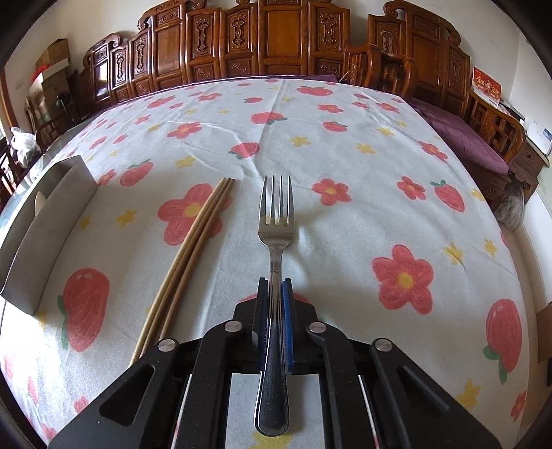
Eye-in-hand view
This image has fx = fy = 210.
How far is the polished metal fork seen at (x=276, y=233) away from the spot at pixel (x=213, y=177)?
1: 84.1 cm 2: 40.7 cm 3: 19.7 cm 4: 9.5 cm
4

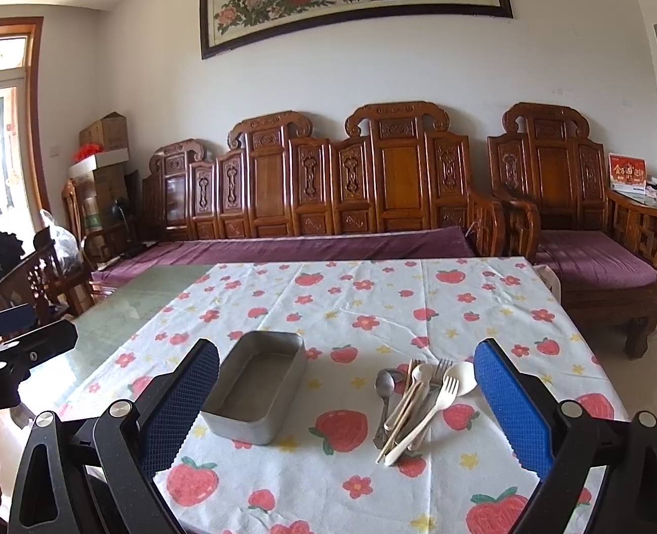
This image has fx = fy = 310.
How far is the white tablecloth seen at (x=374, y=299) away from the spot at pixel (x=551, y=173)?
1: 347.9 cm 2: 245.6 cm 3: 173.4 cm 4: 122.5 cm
4

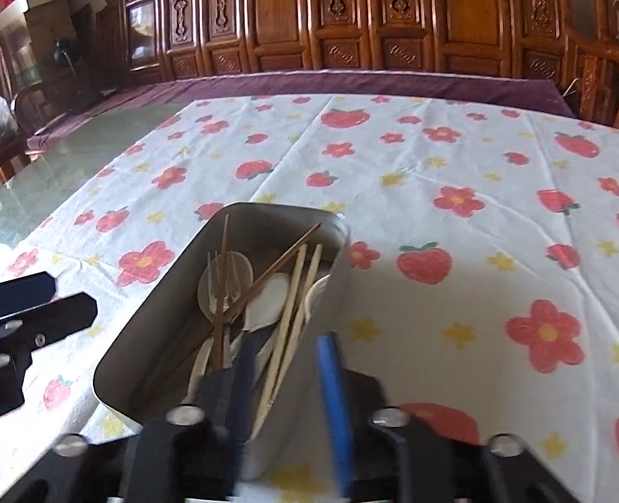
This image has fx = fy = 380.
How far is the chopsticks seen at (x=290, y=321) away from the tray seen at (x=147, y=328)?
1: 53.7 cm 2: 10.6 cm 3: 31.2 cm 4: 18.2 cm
2

